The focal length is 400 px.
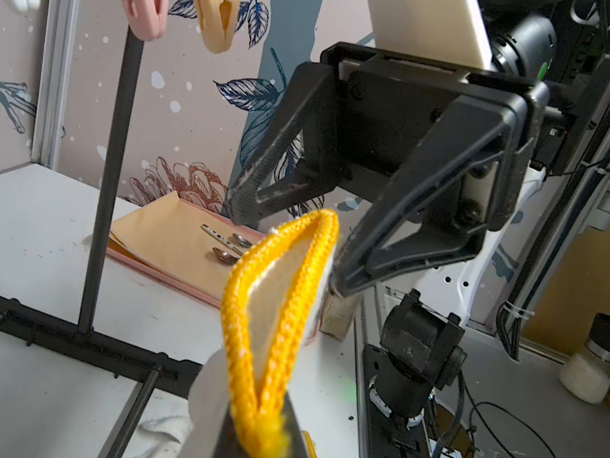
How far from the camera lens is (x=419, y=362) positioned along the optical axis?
0.498 meters

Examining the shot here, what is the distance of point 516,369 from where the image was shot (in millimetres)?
776

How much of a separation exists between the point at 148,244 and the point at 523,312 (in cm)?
68.8

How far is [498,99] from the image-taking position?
0.156 m

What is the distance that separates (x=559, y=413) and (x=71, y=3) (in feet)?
3.589

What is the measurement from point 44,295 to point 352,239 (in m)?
0.507

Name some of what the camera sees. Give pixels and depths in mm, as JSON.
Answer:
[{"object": "yellow-edged cuff", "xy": [278, 301], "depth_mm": 101}]

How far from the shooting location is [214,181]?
0.828m

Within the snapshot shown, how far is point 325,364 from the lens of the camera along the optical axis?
23.49 inches

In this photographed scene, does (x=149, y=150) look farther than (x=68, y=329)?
Yes

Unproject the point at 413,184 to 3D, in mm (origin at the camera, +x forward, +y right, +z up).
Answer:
(144, 37, 15)

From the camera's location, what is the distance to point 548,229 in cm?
76.2

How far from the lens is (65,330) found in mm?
428

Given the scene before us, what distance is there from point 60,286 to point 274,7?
0.565m

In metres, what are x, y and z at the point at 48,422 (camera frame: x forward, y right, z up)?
(0.367, -0.242, -0.169)

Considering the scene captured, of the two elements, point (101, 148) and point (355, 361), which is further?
point (101, 148)

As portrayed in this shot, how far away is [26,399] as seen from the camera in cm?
37.5

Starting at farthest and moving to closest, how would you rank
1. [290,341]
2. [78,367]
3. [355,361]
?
[355,361], [78,367], [290,341]
